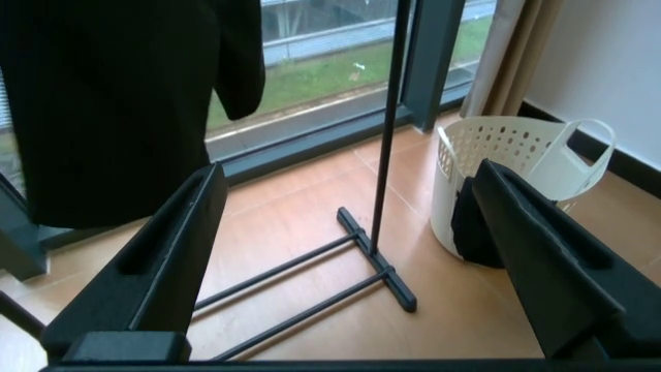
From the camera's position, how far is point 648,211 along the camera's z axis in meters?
1.19

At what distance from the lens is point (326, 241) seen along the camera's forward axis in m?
1.10

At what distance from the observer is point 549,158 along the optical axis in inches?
40.62

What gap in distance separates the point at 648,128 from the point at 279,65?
1339mm

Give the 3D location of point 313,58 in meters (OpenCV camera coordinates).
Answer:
(-0.042, -0.462, 1.221)

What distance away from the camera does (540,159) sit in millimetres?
1057

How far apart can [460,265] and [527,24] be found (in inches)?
35.37

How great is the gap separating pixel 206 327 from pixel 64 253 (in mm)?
569

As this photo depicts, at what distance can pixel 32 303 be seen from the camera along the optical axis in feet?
3.15

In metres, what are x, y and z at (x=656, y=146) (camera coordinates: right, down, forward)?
(1.190, -0.143, 1.202)

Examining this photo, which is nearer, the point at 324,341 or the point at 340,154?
the point at 324,341

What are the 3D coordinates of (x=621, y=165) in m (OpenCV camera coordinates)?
(1.161, -0.080, 1.309)

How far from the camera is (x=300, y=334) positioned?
0.88 meters

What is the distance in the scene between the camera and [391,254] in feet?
3.48

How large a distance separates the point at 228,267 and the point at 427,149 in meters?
0.94

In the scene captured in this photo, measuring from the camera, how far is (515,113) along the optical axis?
1.45m

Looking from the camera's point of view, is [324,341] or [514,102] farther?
[514,102]

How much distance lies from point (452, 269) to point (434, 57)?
0.81 m

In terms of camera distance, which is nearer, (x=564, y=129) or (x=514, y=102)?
(x=564, y=129)

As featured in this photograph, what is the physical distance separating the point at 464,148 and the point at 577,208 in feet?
1.69

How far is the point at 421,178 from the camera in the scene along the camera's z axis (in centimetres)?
132.1
